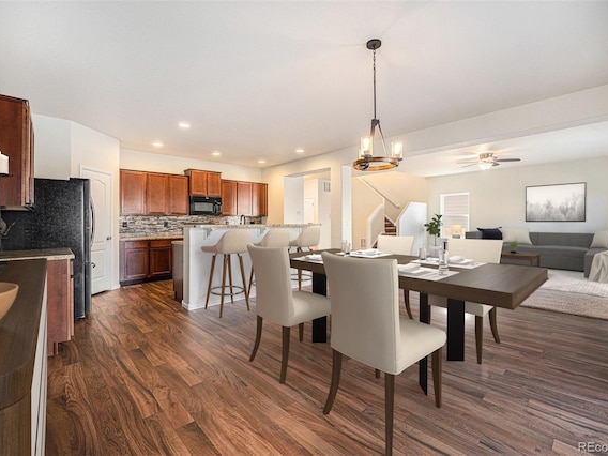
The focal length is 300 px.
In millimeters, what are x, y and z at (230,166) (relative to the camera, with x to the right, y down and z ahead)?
(-1723, -1446, 7092)

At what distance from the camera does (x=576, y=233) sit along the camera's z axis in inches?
267

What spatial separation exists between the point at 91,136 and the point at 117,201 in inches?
42.3

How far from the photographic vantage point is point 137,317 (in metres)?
3.49

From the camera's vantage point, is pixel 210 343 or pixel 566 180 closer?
pixel 210 343

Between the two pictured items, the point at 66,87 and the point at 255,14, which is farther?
the point at 66,87

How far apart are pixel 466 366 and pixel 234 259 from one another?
3.14m

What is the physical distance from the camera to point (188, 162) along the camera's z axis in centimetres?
645

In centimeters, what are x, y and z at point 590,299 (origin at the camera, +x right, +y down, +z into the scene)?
(384, 95, 403)

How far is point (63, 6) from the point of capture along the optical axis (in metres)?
1.97

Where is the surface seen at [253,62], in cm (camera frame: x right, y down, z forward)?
(-45, -145, 264)

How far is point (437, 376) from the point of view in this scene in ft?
5.84

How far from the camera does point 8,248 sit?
297 centimetres

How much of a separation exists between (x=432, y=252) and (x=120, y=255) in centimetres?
493

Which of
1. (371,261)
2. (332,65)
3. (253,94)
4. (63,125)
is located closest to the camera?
(371,261)

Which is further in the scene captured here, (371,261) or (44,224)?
(44,224)

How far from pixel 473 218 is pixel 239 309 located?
752 centimetres

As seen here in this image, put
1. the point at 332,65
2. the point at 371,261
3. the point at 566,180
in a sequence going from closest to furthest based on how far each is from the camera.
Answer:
the point at 371,261
the point at 332,65
the point at 566,180

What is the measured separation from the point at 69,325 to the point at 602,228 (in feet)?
31.3

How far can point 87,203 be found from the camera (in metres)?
3.45

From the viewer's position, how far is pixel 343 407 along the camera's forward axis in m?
1.81

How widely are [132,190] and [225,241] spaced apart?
2.92 meters

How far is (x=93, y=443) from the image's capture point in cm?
153
